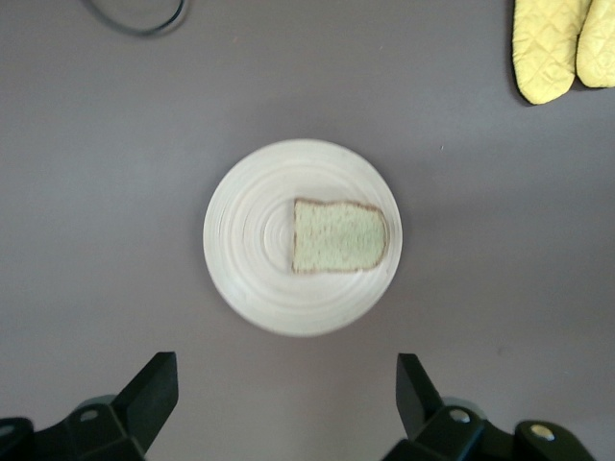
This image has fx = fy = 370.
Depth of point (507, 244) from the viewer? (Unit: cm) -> 63.2
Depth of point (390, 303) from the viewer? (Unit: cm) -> 64.2
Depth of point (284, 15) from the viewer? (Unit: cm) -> 55.0
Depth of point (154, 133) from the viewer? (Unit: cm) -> 56.7
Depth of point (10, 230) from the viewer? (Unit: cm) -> 57.7
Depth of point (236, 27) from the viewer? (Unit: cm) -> 54.9
